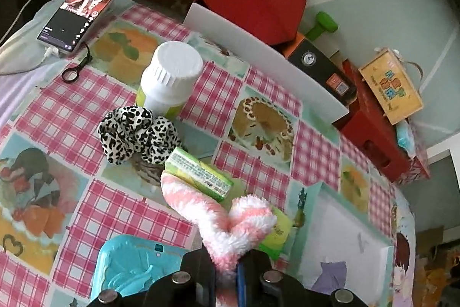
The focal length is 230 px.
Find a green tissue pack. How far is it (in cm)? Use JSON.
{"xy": [199, 174], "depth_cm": 13.1}
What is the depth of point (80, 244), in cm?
19.9
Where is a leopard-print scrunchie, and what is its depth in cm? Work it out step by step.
Position in the image: (137, 136)
Endpoints: (137, 154), (139, 106)
Size in pixels = √((139 − 137)² + (154 − 106)²) = 48 px
Physical size ≈ 5.1 cm
Depth = focal length × physical size ÷ size in pixels = 230 × 5.1 ÷ 48 = 24.4 cm
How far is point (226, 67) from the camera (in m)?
0.366
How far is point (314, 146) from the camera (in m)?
0.410
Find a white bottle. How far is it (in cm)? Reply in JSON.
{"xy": [170, 78], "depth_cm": 19.8}
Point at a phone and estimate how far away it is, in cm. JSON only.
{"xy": [84, 12], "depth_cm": 24.0}
